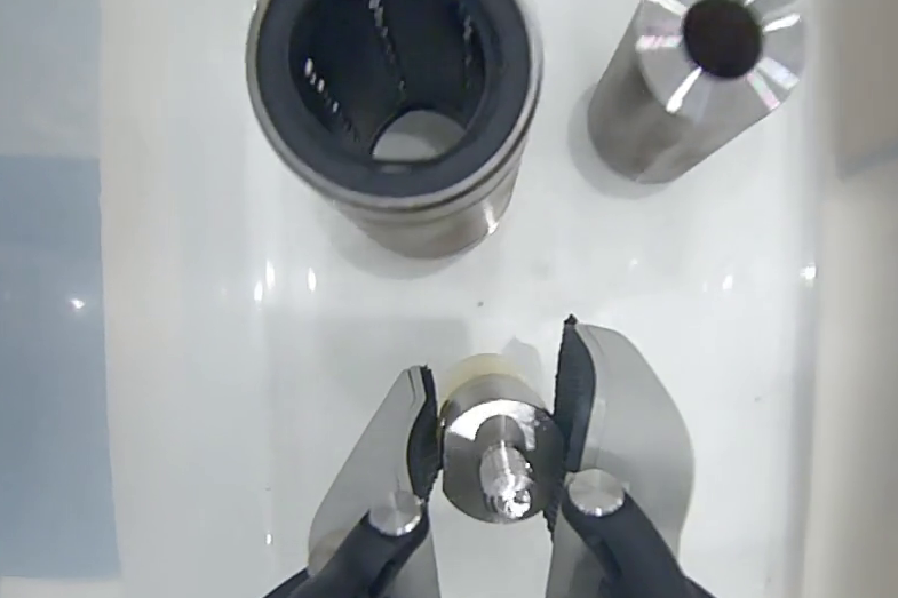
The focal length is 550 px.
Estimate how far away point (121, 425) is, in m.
0.16
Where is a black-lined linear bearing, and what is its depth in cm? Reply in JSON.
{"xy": [394, 100], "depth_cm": 14.5}
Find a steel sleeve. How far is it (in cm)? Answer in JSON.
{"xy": [694, 69], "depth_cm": 11.4}
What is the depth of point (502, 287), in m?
0.17
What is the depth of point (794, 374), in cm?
17.5
